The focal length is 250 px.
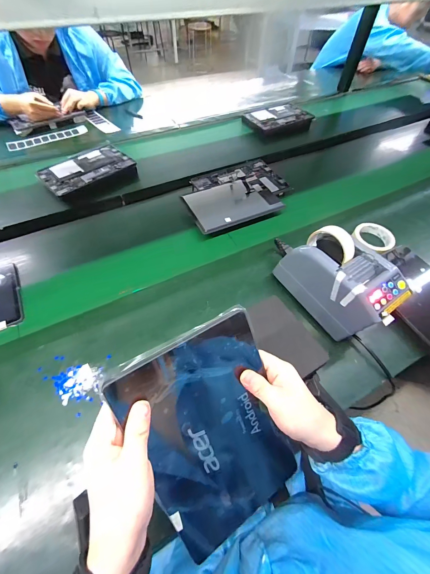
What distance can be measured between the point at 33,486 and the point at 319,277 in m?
0.559

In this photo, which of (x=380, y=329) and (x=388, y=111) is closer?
(x=380, y=329)

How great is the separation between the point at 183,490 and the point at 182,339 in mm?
261

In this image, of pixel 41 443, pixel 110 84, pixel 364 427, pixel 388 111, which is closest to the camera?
pixel 364 427

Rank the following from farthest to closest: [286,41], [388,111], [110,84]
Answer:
1. [286,41]
2. [388,111]
3. [110,84]

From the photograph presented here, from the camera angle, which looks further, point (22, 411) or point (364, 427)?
point (22, 411)

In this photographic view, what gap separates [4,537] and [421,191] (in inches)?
47.92

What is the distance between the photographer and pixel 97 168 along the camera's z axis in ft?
2.522

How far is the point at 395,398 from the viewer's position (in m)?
1.089

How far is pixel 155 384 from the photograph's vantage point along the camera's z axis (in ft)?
0.837

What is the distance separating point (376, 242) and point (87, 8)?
725mm

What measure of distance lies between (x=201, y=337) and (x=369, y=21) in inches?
61.84

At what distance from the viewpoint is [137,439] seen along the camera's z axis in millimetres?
232

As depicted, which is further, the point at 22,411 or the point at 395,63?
the point at 395,63

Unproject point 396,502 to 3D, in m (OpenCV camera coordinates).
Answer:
(0.213, 0.251, 0.294)

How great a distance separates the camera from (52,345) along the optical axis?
483mm

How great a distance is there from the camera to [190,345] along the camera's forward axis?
0.268 meters

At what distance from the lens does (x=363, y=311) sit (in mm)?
410

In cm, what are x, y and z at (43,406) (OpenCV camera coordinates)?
(-29.1, 20.3, 42.7)

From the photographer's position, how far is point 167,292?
0.553 meters

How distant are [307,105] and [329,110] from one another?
0.395 ft

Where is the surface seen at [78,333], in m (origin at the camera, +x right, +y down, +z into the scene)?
(-0.274, 0.092, 0.504)

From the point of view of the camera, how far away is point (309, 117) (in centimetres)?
102.3
